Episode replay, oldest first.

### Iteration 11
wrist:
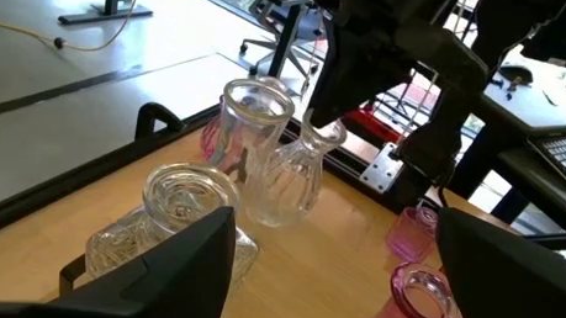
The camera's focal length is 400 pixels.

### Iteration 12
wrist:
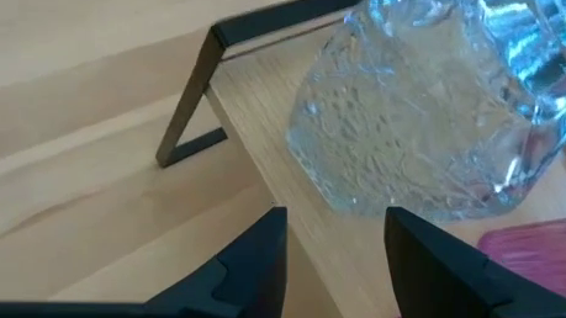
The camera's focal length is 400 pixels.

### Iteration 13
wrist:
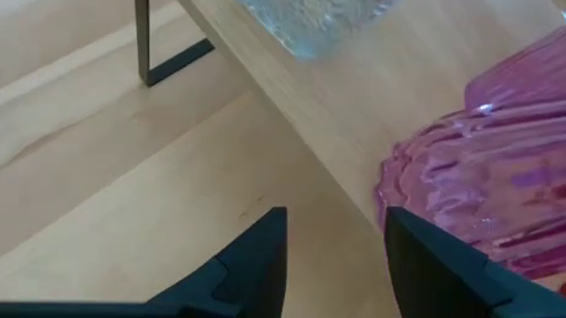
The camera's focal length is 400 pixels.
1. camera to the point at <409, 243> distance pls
The distance between the lens and the point at <409, 243> is 86 mm.
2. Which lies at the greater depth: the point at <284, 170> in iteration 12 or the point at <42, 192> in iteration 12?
For the point at <284, 170> in iteration 12 versus the point at <42, 192> in iteration 12, the deeper object is the point at <42, 192> in iteration 12.
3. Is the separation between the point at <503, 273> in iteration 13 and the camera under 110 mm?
Yes
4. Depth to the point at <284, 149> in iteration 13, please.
The image puts the point at <284, 149> in iteration 13 at a depth of 318 mm.
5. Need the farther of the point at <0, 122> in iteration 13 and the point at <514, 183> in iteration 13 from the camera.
Looking at the point at <0, 122> in iteration 13 and the point at <514, 183> in iteration 13, the one further back is the point at <0, 122> in iteration 13.
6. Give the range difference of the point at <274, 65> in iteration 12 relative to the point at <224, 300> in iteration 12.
The camera's distance to the point at <274, 65> in iteration 12 is greater than its distance to the point at <224, 300> in iteration 12 by 129 mm.
